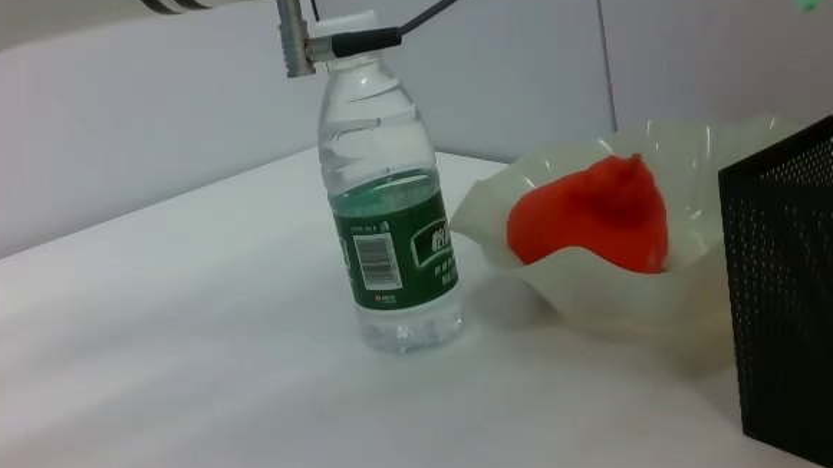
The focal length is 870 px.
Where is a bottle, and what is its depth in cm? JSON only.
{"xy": [389, 217], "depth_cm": 43.4}
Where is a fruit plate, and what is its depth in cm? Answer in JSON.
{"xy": [720, 151], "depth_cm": 53.6}
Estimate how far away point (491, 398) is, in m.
0.41
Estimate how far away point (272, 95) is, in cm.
91.4
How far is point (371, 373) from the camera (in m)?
0.45
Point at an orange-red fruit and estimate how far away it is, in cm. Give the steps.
Position in the image: (595, 214)
Edges: (510, 213), (665, 213)
Size in pixels = 665 - 510 = 155 px
True size: about 8.2 cm
Depth = focal length * true size / size in pixels = 870 * 8.2 / 155 = 46.0 cm
